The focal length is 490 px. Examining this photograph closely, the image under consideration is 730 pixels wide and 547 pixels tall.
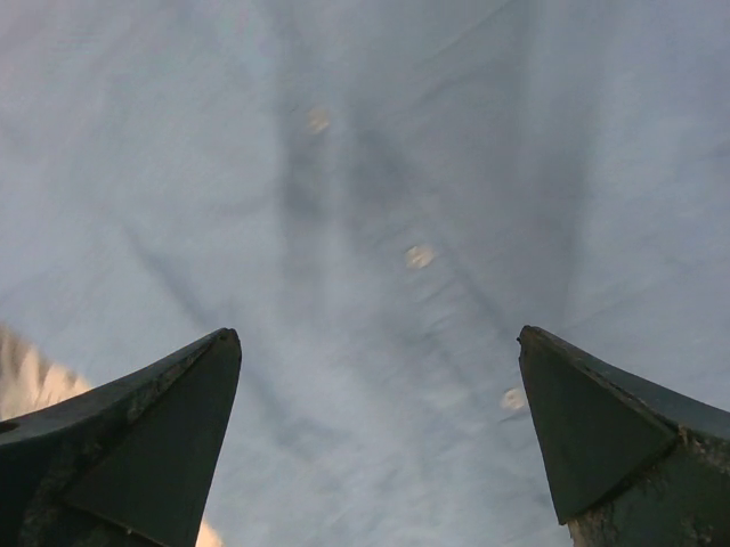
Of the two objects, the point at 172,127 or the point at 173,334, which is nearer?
the point at 172,127

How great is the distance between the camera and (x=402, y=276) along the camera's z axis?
26.1cm

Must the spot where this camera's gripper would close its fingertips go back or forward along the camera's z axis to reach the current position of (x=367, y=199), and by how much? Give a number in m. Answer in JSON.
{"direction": "forward", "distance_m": 0.108}

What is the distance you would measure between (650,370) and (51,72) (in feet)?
1.175

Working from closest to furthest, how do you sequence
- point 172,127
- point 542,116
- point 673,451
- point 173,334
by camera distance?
point 673,451 < point 542,116 < point 172,127 < point 173,334

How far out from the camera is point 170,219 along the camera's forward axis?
10.97 inches

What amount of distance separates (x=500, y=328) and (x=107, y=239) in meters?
0.227

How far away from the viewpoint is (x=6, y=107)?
11.17 inches

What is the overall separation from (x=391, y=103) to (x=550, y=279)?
4.70 inches

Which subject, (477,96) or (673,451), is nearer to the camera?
(673,451)

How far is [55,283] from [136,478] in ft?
0.846

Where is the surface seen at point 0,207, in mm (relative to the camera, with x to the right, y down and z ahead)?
(-216, -39, 297)

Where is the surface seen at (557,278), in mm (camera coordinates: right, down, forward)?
(98, 3, 247)

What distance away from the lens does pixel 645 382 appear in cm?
9.7

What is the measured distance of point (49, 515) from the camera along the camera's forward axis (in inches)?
2.63

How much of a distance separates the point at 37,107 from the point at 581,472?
320mm

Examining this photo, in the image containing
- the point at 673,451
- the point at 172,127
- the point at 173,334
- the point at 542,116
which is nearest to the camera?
the point at 673,451

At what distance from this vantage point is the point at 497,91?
0.235m

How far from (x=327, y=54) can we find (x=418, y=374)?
17.3cm

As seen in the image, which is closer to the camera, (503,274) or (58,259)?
(503,274)

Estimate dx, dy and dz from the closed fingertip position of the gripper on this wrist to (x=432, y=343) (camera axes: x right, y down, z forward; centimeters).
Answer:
(3.3, 1.8, 11.6)

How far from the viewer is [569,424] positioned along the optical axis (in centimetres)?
10.9

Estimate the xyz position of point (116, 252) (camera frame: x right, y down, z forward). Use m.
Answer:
(-0.143, -0.012, 0.289)

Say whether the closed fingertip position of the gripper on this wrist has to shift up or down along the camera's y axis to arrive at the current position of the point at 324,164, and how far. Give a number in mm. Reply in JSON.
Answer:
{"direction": "up", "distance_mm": 76}

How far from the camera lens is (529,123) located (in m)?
0.236

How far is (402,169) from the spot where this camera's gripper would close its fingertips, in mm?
126

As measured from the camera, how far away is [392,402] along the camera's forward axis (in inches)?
10.88
